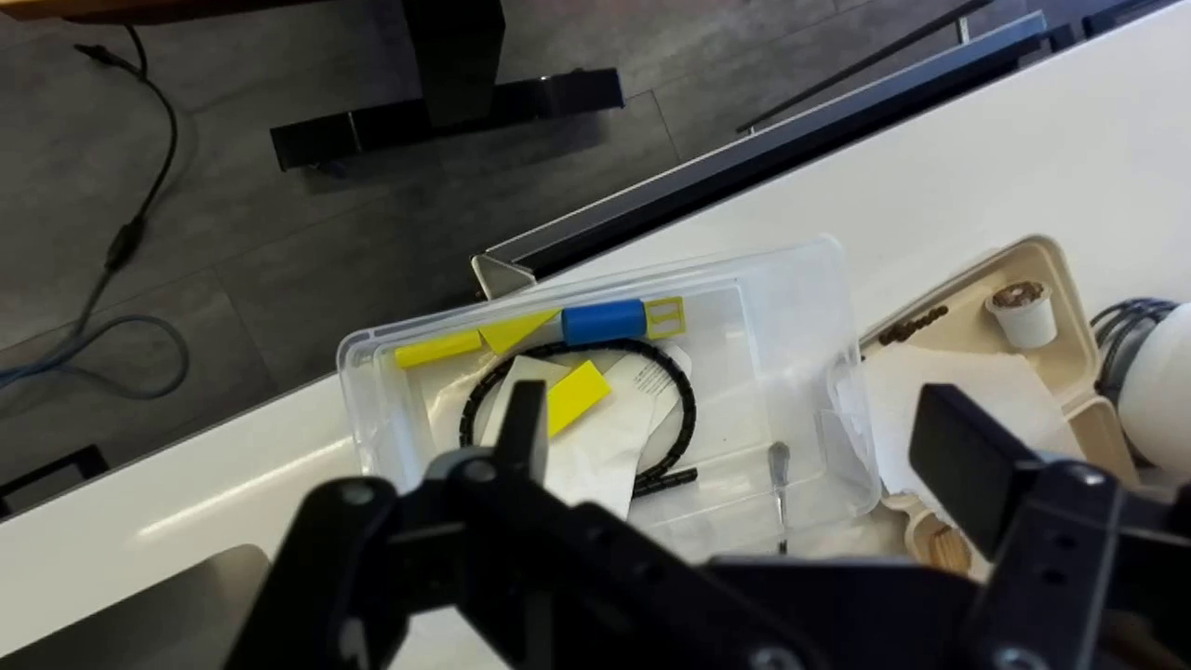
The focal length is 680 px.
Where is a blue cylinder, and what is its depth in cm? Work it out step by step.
Location: (601, 322)
Edges: (562, 327), (644, 317)
Apparent span = √((644 − 562)² + (327 − 317)²) = 83 px
Real span ≈ 6.4 cm
Distance = focal length × real span ÷ apparent span = 680 × 6.4 ÷ 83 = 52.4 cm
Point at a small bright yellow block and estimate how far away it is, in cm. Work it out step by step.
Location: (457, 342)
Edges: (395, 359), (480, 337)
Apparent span = √((480 − 395)² + (359 − 337)²) = 88 px
Real span ≈ 6.1 cm
Distance = focal length × real span ÷ apparent span = 680 × 6.1 ÷ 88 = 47.1 cm
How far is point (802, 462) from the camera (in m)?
0.588
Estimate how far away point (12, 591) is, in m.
0.484
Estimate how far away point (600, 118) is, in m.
1.413
